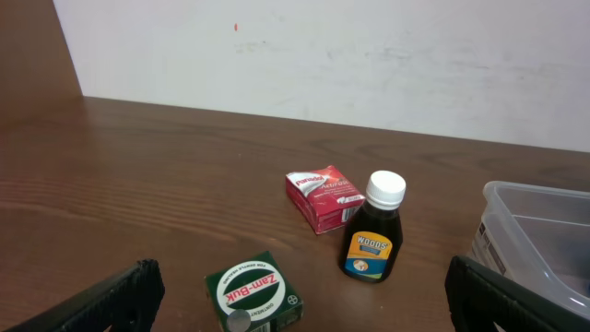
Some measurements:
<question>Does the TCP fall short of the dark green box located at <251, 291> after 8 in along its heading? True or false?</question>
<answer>false</answer>
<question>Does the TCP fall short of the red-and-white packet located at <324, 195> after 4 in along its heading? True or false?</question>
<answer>true</answer>
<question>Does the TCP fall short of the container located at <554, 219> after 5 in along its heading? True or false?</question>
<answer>true</answer>
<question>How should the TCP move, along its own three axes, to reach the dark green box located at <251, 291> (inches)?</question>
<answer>left: 1.5, down: 5.0, forward: 4.1</answer>
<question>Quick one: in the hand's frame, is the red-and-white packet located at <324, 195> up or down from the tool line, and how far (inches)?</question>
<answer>down: 4.4</answer>
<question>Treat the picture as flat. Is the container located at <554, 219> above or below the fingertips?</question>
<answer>above</answer>
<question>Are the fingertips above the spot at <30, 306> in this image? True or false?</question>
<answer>true</answer>
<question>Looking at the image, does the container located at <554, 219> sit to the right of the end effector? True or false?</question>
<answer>true</answer>
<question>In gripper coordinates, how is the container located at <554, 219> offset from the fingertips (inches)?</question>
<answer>right: 9.7, down: 3.9, forward: 6.4</answer>
